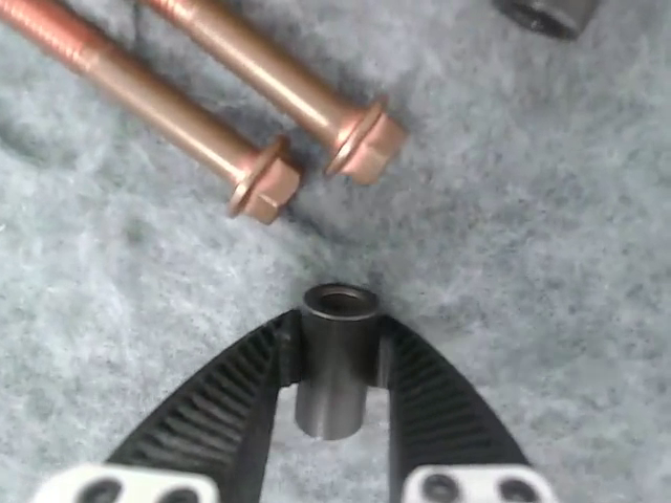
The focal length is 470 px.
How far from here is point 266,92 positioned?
105 mm

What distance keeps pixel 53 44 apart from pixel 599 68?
121 millimetres

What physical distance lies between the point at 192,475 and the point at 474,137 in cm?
9.3

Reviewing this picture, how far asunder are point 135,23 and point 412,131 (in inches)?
2.76

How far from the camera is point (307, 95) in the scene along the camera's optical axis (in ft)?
0.340

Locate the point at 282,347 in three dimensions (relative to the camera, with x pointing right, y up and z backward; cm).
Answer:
(-1.2, -2.4, -11.6)

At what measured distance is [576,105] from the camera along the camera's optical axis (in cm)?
11.0

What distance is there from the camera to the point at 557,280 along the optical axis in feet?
0.412

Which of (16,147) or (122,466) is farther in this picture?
(16,147)

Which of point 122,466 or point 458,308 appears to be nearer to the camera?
point 122,466

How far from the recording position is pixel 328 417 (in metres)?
0.121

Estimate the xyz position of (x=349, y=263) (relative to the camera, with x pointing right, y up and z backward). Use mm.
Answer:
(5, -4, -129)

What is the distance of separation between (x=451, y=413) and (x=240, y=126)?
0.270 feet

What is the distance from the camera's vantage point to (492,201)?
12.0 centimetres

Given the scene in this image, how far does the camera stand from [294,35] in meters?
0.110

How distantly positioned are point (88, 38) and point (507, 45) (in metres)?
0.093

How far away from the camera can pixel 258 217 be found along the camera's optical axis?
0.112 m

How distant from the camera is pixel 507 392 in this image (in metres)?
0.137

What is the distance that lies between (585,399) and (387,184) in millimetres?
85

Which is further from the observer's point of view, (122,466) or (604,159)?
(604,159)

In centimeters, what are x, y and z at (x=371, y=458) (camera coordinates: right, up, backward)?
(1.2, -6.5, -14.9)
